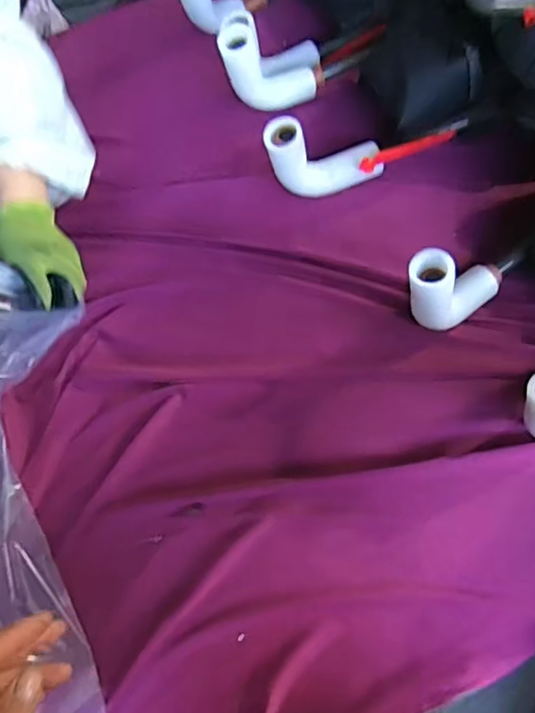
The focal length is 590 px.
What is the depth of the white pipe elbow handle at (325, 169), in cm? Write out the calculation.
Edge pixels: (262, 134), (383, 171)
Actual span ≈ 17.7 cm
Apparent span = √((383 - 262)² + (171 - 134)²) = 127 px
Distance from the camera = focal length × actual span / apparent span = 590 × 17.7 / 127 = 82.2 cm
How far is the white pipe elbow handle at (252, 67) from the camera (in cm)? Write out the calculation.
Edge pixels: (220, 57), (319, 57)
Actual span ≈ 14.8 cm
Apparent span = 319 - 220 = 99 px
Distance from the camera = focal length × actual span / apparent span = 590 × 14.8 / 99 = 88.2 cm
